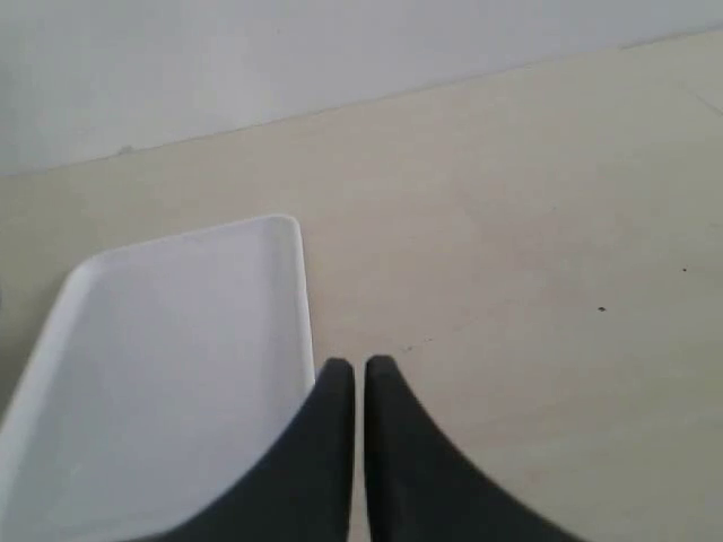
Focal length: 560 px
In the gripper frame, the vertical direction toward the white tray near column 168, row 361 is down.
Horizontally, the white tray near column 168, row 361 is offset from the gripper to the left.
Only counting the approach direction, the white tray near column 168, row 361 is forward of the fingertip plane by 230 mm.
